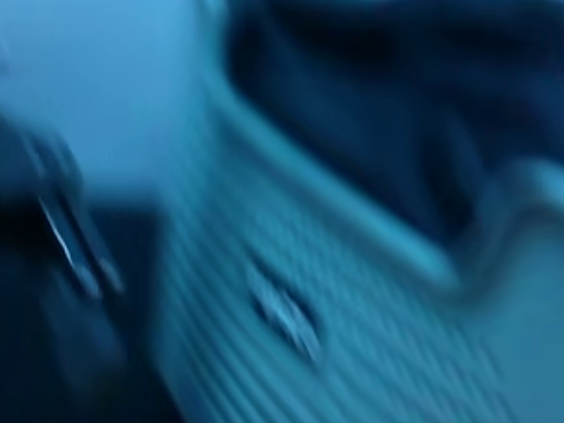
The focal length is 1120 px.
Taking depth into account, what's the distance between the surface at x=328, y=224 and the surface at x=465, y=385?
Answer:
76 mm
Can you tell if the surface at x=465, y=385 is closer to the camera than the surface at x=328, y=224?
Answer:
yep
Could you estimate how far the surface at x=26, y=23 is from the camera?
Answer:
674 mm
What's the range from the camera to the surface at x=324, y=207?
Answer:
362 mm
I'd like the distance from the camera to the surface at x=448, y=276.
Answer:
314 mm
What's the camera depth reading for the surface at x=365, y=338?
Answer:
347 mm
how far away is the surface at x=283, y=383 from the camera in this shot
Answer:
388 mm
